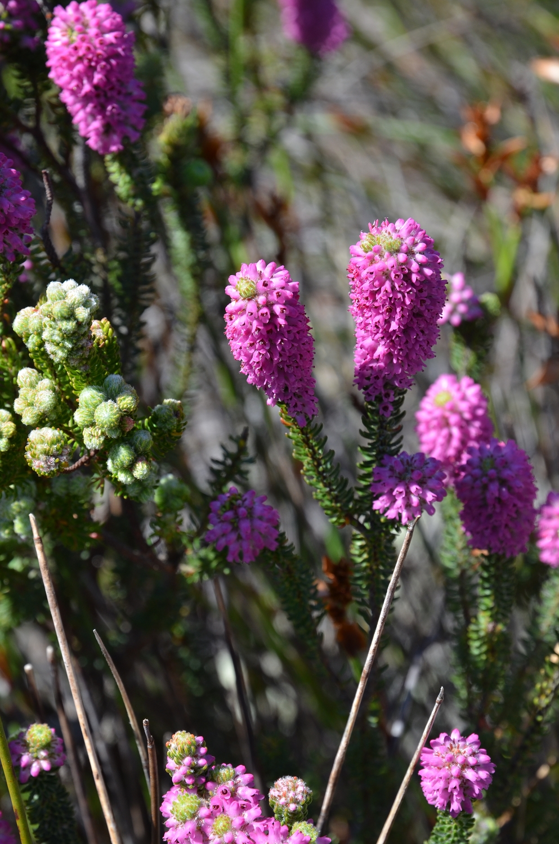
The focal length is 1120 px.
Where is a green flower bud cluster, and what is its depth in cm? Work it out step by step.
Location: (60, 322)
Endpoints: (31, 354), (81, 284)
Span in pixels = sqrt((81 - 31)^2 + (354 - 284)^2) = 86 px
Physical span: about 2.5 cm
Depth = focal length * physical span / span in pixels = 1120 * 2.5 / 86 = 32.6 cm
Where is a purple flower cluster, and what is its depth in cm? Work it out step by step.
Location: (393, 305)
Endpoints: (387, 415), (400, 219)
Span in pixels = sqrt((400 - 387)^2 + (415 - 219)^2) = 196 px
Physical span: about 5.7 cm
Depth = focal length * physical span / span in pixels = 1120 * 5.7 / 196 = 32.6 cm
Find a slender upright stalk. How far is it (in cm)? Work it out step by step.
Location: (365, 678)
Endpoints: (319, 832), (418, 516)
Span in pixels = sqrt((418 - 319)^2 + (832 - 516)^2) = 331 px
Physical span: about 10.0 cm
Depth = focal length * physical span / span in pixels = 1120 * 10.0 / 331 = 33.8 cm
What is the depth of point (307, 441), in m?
0.354
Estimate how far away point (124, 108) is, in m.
0.393
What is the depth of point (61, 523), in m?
0.376
